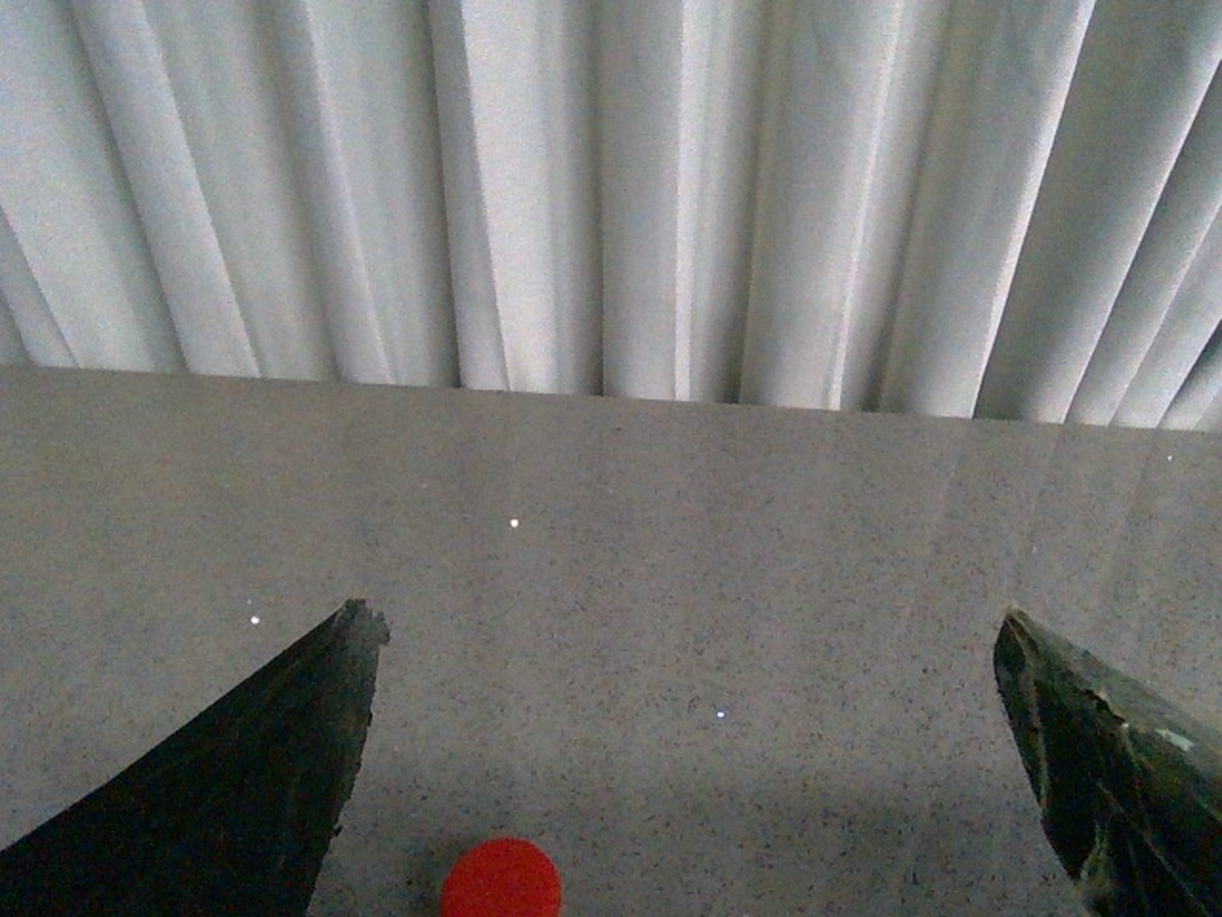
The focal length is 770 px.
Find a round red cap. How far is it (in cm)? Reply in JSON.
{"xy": [501, 883], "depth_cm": 23.5}
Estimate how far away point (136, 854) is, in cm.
6.1
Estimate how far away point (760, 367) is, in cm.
67.7
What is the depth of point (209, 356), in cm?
71.3
